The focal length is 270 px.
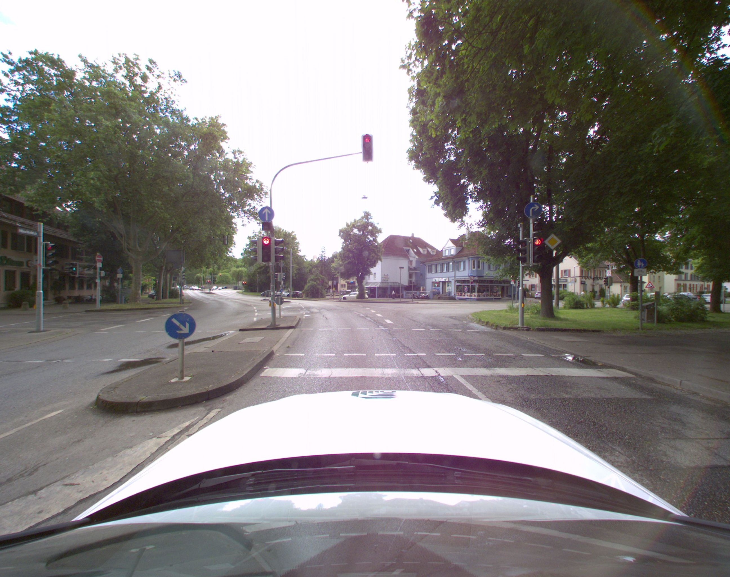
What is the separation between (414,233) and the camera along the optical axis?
219 ft

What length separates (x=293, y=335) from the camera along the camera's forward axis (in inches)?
338

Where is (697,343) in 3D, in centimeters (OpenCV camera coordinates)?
(964, 166, 805)

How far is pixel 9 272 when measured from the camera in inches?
840

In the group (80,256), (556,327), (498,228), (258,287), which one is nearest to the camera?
(556,327)

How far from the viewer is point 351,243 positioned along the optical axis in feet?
113

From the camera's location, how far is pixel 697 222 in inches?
551

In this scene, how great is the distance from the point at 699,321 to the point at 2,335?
101ft

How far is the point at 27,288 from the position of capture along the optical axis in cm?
2290

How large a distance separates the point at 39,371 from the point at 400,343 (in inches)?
300

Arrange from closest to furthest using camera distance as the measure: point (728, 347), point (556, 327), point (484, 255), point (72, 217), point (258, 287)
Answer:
point (728, 347) → point (556, 327) → point (484, 255) → point (72, 217) → point (258, 287)

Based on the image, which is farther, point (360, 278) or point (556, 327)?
point (360, 278)

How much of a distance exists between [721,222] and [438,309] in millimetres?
16086

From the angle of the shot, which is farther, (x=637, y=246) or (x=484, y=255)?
(x=637, y=246)

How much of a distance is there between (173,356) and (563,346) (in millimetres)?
9831

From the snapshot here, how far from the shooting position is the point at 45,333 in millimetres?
9948

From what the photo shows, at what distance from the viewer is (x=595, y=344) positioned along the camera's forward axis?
25.4ft

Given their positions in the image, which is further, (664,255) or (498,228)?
(664,255)

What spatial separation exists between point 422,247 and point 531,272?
50.2 m

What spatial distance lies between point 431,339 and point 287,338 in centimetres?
429

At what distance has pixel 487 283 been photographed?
44.1 metres

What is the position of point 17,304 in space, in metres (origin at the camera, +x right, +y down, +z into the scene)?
(-27.60, 1.40, 21.38)

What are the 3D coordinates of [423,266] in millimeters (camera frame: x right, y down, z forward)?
(11917, -4541, 61430)
